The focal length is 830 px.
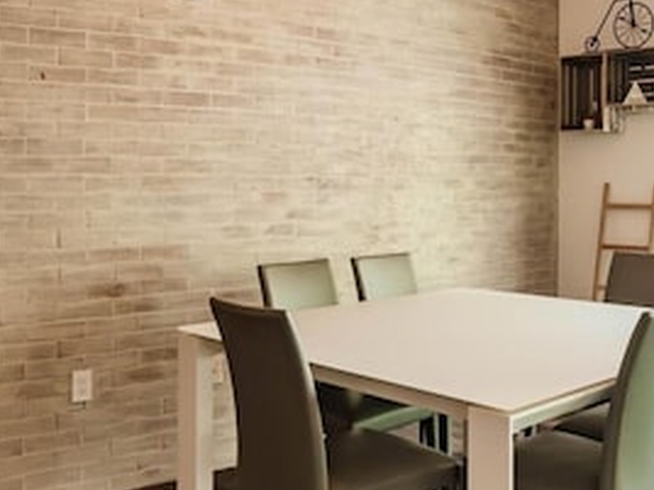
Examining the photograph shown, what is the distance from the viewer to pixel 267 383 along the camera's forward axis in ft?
7.39

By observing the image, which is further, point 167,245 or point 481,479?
point 167,245

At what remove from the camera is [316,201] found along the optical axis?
4.10m

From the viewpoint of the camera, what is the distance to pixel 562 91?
5058 mm

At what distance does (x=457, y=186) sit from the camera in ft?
15.4

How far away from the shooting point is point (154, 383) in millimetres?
3721

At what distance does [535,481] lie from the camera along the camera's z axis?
2.24 meters

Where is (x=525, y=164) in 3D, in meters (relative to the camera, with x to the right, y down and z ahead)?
(1.25, -0.50, 5.05)

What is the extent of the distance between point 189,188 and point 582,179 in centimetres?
258

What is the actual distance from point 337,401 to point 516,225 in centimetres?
234

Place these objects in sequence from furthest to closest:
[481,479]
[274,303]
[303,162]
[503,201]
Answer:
[503,201]
[303,162]
[274,303]
[481,479]

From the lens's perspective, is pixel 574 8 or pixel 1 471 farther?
pixel 574 8

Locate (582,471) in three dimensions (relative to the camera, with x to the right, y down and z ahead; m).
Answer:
(0.69, 0.62, 2.21)

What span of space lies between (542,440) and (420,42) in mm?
2608

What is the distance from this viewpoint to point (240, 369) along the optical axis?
2.35 m

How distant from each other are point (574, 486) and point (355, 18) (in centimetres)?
275

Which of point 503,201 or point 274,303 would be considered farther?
point 503,201

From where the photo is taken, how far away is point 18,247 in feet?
11.1

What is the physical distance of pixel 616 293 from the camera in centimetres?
355

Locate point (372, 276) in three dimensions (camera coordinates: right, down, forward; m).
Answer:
(0.21, 0.14, 3.68)

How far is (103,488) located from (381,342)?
5.18 feet

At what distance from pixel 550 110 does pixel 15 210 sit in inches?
128

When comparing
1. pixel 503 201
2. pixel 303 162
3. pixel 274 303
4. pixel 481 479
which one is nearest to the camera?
pixel 481 479
